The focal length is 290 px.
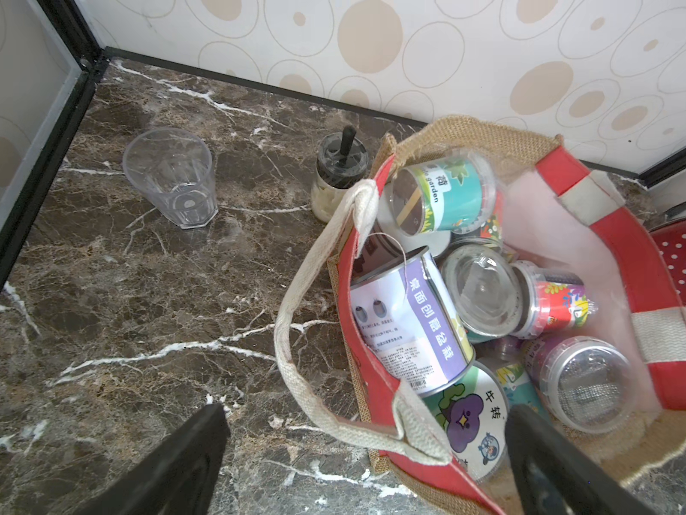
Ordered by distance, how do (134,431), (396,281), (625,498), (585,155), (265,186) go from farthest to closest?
(585,155) → (265,186) → (134,431) → (396,281) → (625,498)

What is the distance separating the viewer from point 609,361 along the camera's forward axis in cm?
20.8

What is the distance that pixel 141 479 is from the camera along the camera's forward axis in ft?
0.23

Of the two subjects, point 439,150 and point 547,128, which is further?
point 547,128

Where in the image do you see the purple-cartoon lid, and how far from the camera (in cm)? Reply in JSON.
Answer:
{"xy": [470, 415], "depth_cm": 20.7}

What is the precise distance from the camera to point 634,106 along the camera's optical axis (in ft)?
1.73

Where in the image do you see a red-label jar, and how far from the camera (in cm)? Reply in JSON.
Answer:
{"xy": [555, 298], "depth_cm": 23.9}

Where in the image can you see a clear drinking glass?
(172, 179)

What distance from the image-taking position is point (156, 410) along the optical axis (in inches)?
12.65

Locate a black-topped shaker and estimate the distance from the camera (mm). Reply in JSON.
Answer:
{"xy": [337, 173], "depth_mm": 340}

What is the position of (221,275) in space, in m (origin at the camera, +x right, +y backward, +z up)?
(-0.153, -0.382, -0.022)

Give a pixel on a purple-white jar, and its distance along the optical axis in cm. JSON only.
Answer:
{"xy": [412, 320], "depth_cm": 18.5}

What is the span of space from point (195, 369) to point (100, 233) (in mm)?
197

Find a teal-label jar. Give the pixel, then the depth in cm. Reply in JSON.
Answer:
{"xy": [448, 197], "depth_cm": 21.7}

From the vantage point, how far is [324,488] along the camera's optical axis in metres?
0.32

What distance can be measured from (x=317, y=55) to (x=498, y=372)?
514 mm

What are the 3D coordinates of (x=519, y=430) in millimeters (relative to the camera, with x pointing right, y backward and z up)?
(54, -84, -50)

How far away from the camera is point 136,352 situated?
337 mm

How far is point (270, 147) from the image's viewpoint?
46.6cm

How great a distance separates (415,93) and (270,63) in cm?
26.5

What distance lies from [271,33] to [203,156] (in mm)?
256

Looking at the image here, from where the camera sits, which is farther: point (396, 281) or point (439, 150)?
point (439, 150)

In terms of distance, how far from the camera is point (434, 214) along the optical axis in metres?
0.22
